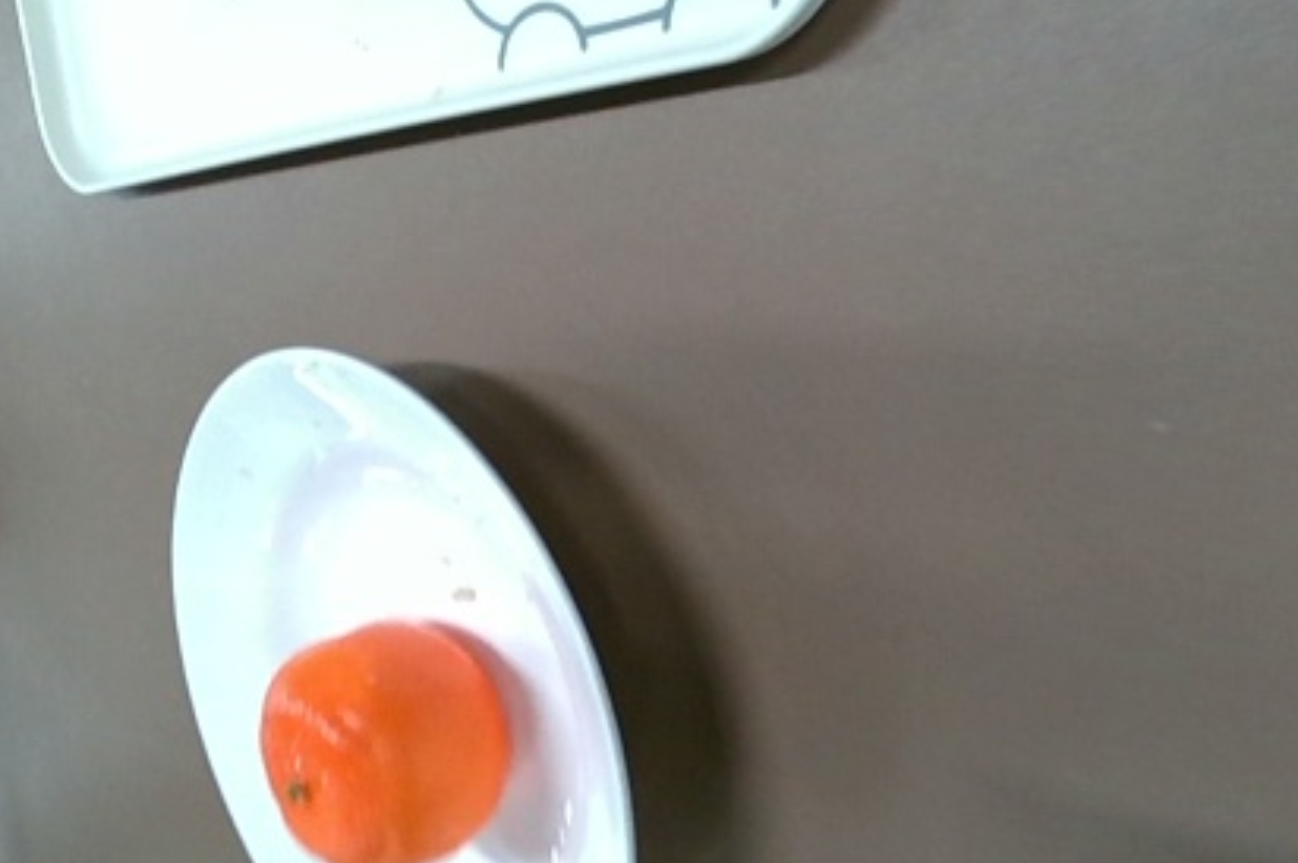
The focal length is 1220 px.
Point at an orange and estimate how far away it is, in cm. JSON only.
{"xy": [385, 722], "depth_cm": 33.2}
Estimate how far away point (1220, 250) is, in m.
0.21
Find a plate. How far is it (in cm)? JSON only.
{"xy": [335, 511], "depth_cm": 39.6}
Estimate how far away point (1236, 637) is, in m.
0.22
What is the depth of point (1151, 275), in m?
0.21
